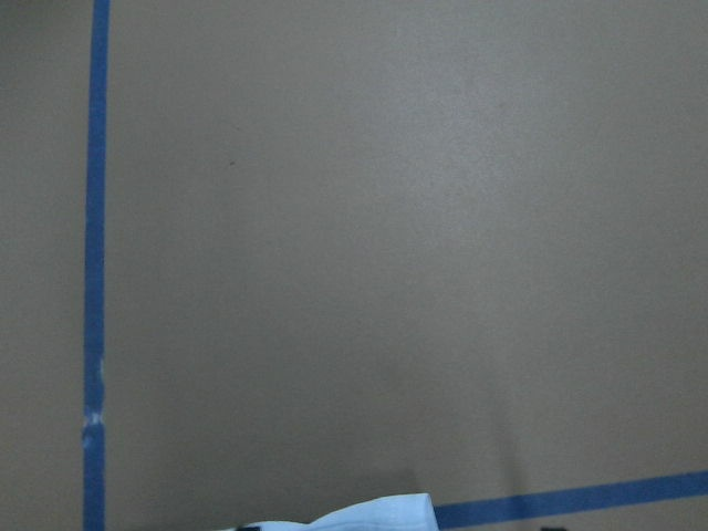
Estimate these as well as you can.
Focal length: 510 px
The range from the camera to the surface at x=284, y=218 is 27.1cm.
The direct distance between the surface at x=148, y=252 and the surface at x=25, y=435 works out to 10.2cm.
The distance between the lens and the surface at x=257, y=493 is 23.1cm.
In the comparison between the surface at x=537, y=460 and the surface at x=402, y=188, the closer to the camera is the surface at x=537, y=460.
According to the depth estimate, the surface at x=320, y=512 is 22.8cm from the camera.
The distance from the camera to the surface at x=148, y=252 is 26.6cm.
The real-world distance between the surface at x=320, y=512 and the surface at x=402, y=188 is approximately 16.4cm.
